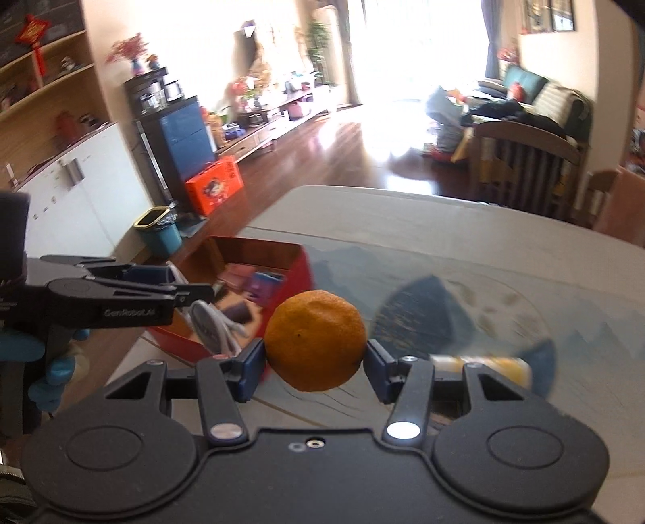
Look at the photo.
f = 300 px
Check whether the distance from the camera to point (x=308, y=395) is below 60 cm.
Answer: yes
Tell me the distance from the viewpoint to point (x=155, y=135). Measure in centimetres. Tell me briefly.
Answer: 176.1 cm or so.
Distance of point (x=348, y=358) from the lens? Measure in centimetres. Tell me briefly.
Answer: The camera is 12.3 cm from point (x=348, y=358).
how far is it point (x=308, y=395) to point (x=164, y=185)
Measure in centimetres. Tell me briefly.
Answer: ~215.2 cm
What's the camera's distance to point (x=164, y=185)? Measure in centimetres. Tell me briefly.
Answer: Estimated at 195.9 cm.
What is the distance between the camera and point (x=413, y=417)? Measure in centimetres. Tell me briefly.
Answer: The depth is 6.3 cm.
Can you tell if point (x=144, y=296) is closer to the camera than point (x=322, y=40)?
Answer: yes
